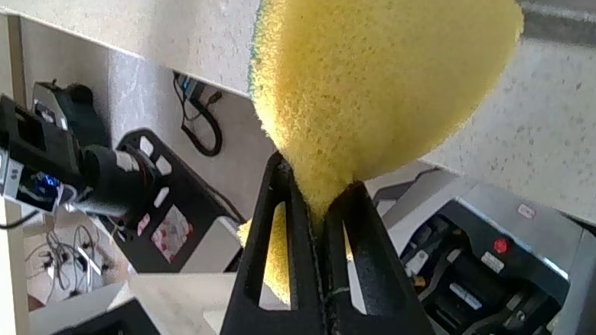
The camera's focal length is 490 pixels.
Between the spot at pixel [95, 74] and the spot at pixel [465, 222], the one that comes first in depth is the spot at pixel [465, 222].
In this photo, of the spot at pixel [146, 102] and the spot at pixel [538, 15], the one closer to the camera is the spot at pixel [538, 15].
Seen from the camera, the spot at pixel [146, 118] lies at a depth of 2.280m.
